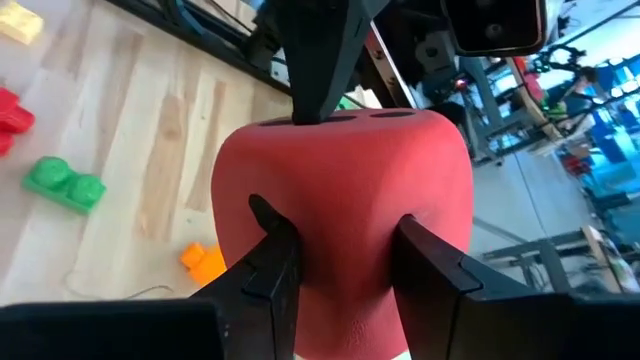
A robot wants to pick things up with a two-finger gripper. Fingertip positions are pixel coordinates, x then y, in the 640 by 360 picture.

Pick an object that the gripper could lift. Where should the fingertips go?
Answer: [[46, 211], [83, 168]]

